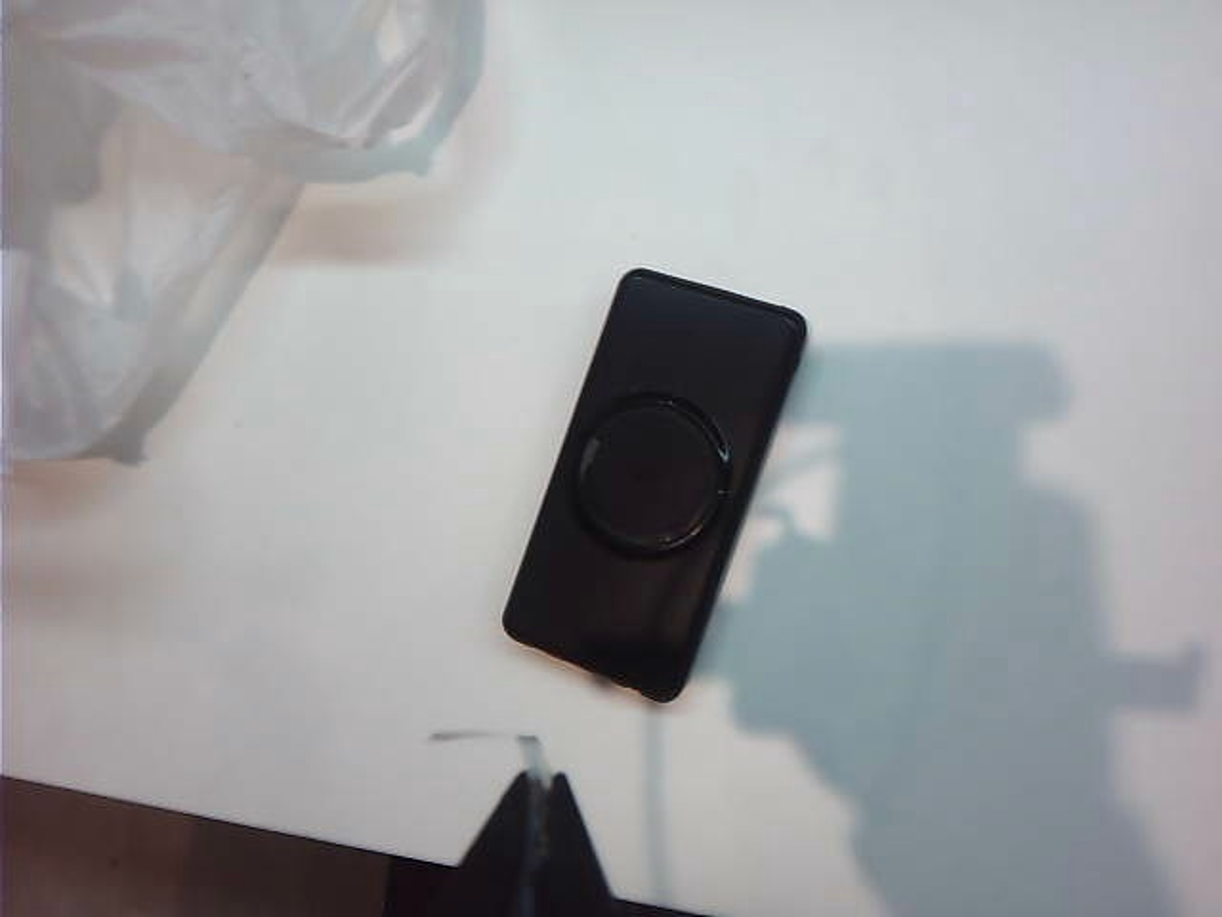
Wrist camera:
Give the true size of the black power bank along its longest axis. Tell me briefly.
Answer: 13.8 cm or so.
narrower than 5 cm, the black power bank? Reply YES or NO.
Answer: NO
